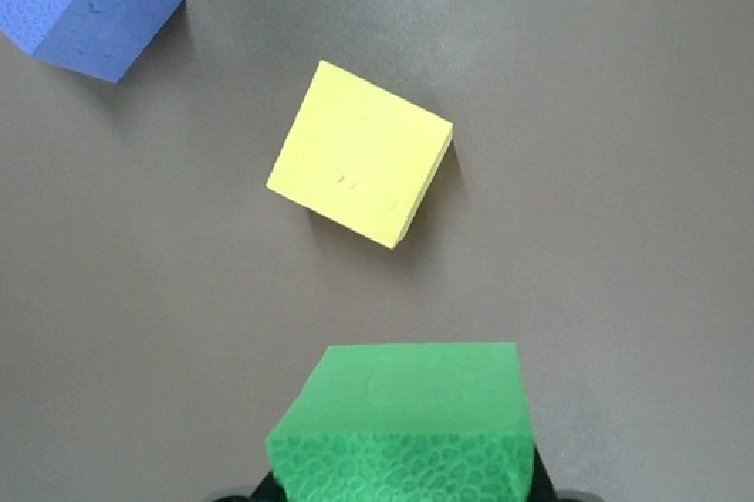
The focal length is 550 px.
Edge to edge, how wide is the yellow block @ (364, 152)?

0.063 m

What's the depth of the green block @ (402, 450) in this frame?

0.117 m

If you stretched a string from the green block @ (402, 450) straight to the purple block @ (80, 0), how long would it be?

0.244 m

